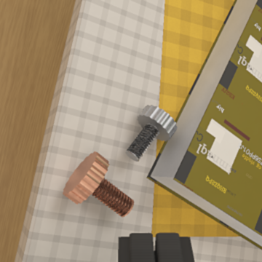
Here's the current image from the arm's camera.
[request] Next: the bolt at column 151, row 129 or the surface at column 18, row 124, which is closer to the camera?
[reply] the bolt at column 151, row 129
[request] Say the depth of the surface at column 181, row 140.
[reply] around 8.2 inches
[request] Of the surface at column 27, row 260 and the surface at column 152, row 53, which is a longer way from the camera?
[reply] the surface at column 152, row 53
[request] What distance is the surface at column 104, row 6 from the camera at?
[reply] around 8.6 inches
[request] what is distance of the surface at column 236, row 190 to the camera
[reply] around 8.0 inches
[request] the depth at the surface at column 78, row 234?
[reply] around 7.8 inches
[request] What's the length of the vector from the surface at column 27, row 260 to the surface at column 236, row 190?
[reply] around 4.8 inches
